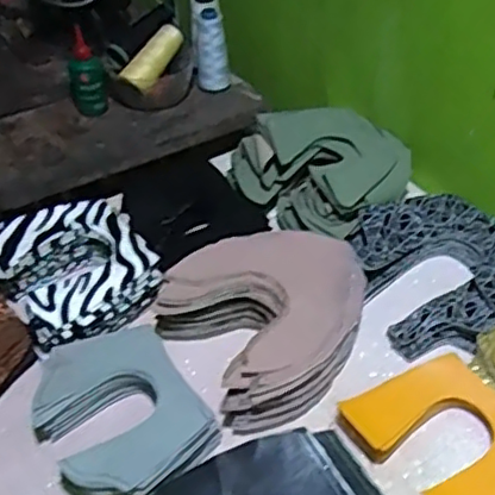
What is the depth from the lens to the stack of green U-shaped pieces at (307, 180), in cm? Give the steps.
Edge pixels: (227, 174), (411, 174)
True size across the view ≈ 21.2 cm
Size in the image = 411 - 227 = 184 px
Focal length ≈ 710 px
Distance = focal length × true size / size in the image = 710 × 21.2 / 184 = 81.8 cm
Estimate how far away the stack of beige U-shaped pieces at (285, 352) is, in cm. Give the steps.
Edge pixels: (152, 310), (362, 310)
True size across the view ≈ 20.1 cm
Size in the image = 362 - 152 = 210 px
Distance = focal length × true size / size in the image = 710 × 20.1 / 210 = 68.0 cm
